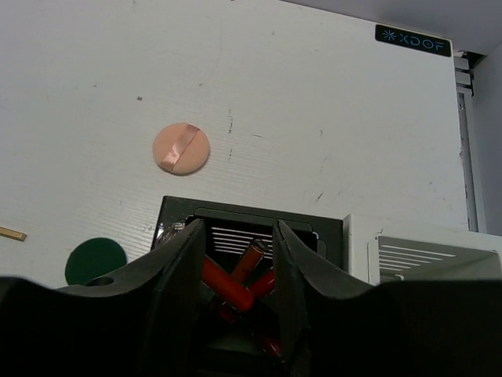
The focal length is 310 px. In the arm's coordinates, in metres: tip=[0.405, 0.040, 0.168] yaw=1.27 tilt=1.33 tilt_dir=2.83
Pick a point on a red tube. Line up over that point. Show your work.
Red tube: at (216, 279)
Where the gripper would land: (234, 258)
Offset right in the image ≈ -0.010 m
Offset up in the image ≈ -0.019 m
Image right, in the arm's axes = (cos(yaw), sin(yaw)) = (cos(1.27), sin(1.27)) = (0.296, 0.955)
Image up, in the arm's axes = (-sin(yaw), cos(yaw)) = (-0.955, 0.296)
Move = offset right * image right + offset up * image up = -0.010 * (0.296, 0.955) + (-0.019) * (-0.955, 0.296) = (0.015, -0.015) m
Goal = tip + move = (0.405, 0.040) + (0.015, -0.015) = (0.420, 0.025) m
Distance to move = sqrt(0.015^2 + (-0.015)^2) = 0.021 m
Lined up already (within 0.02 m)? 0.021 >= 0.02, so no
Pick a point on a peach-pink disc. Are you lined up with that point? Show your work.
Peach-pink disc: at (194, 156)
Where the gripper would land: (234, 258)
Offset right in the image ≈ -0.044 m
Offset up in the image ≈ 0.122 m
Image right, in the arm's axes = (cos(yaw), sin(yaw)) = (cos(1.27), sin(1.27)) = (0.296, 0.955)
Image up, in the arm's axes = (-sin(yaw), cos(yaw)) = (-0.955, 0.296)
Move = offset right * image right + offset up * image up = -0.044 * (0.296, 0.955) + 0.122 * (-0.955, 0.296) = (-0.130, -0.006) m
Goal = tip + move = (0.405, 0.040) + (-0.130, -0.006) = (0.275, 0.034) m
Distance to move = sqrt((-0.130)^2 + (-0.006)^2) = 0.130 m
Lined up (within 0.02 m)? 0.130 >= 0.02, so no
